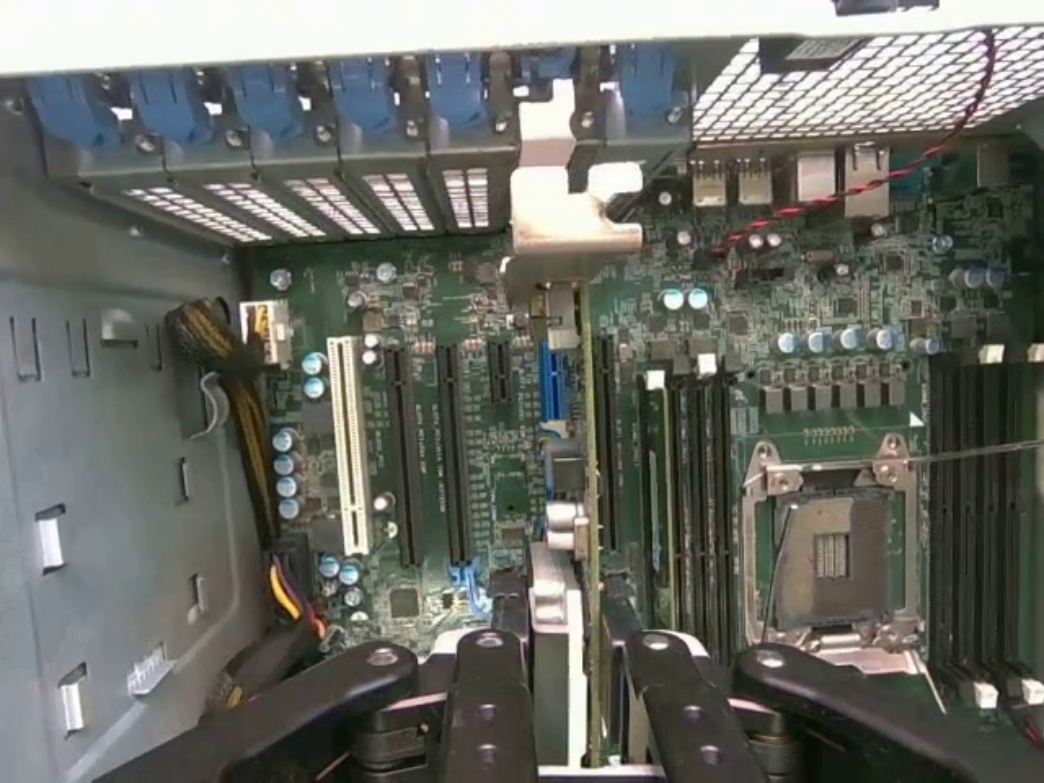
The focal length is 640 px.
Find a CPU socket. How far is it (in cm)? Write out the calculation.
Position in the image: (824, 557)
Edge pixels: (744, 553), (919, 553)
Span in pixels = 919 − 744 = 175 px
True span ≈ 7.7 cm
Distance from the camera = focal length × true span ÷ span in pixels = 640 × 7.7 ÷ 175 = 28.2 cm
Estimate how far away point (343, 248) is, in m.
0.25
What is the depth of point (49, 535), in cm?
14.0
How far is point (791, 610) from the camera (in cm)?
27.2
